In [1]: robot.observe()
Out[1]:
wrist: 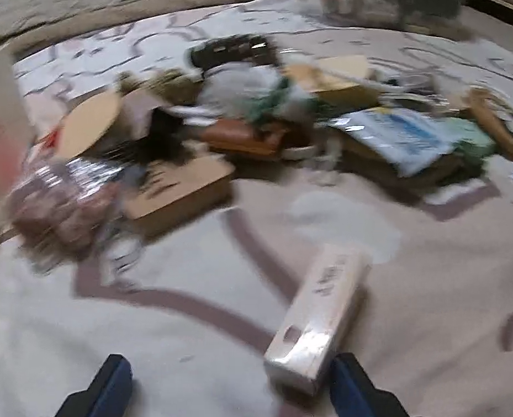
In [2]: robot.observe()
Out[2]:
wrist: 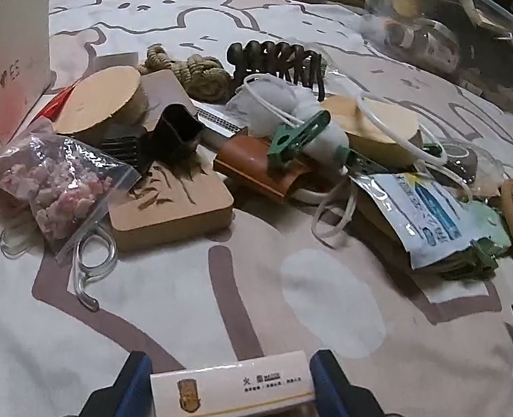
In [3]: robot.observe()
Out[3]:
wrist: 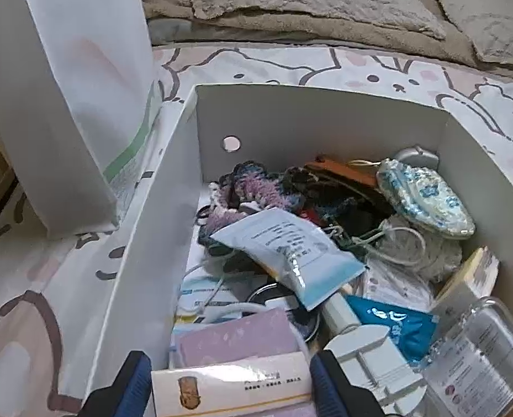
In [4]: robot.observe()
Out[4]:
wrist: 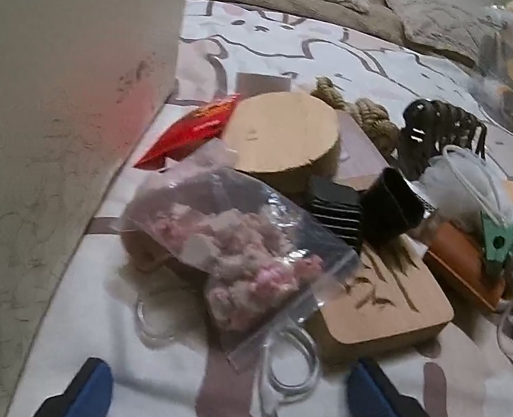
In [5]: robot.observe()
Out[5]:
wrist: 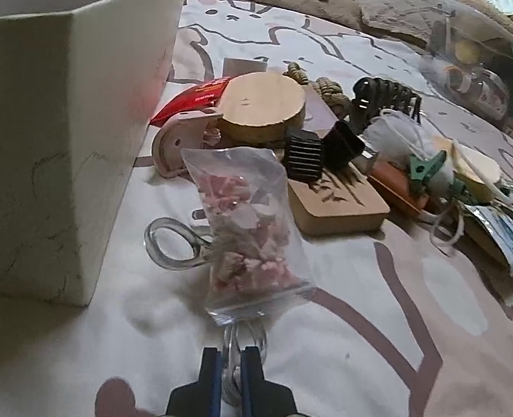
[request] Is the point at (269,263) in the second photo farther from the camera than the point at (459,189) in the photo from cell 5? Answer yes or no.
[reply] no
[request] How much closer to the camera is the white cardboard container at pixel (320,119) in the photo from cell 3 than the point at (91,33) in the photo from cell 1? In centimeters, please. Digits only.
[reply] 33.7
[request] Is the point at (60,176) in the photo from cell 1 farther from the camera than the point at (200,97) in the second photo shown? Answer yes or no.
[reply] no
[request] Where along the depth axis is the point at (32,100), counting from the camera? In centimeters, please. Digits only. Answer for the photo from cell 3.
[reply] 21.6
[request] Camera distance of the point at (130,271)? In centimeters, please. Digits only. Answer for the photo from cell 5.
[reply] 14.7
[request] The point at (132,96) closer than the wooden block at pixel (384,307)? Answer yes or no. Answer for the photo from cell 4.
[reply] no
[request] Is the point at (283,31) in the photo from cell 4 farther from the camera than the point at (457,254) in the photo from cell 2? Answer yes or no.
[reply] yes
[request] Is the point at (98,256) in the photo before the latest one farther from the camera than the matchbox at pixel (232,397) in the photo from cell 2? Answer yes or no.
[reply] yes
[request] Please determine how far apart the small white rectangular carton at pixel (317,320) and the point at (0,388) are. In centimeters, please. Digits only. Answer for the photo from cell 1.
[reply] 14.2
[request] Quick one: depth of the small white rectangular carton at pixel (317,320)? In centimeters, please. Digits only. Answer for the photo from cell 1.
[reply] 11.0
